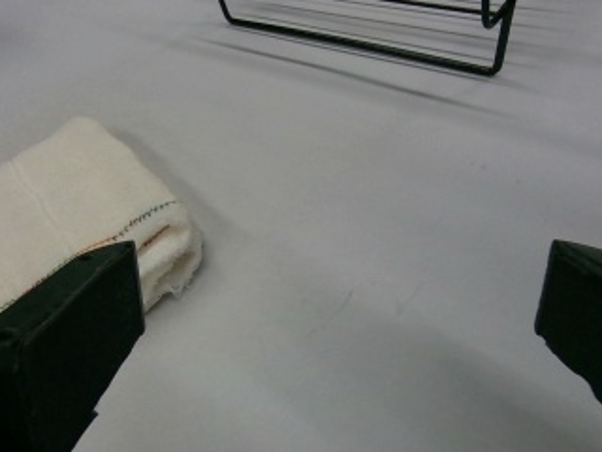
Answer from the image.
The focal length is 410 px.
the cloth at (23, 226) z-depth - 19 centimeters
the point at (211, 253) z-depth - 17 centimeters
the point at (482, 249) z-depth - 15 centimeters
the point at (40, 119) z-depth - 28 centimeters
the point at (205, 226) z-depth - 19 centimeters
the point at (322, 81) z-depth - 23 centimeters
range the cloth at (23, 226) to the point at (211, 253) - 9 centimeters
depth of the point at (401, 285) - 15 centimeters
